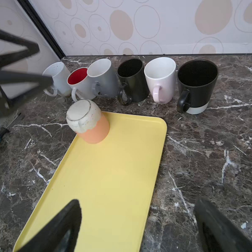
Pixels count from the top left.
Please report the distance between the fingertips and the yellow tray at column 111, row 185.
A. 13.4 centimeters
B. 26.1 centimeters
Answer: B.
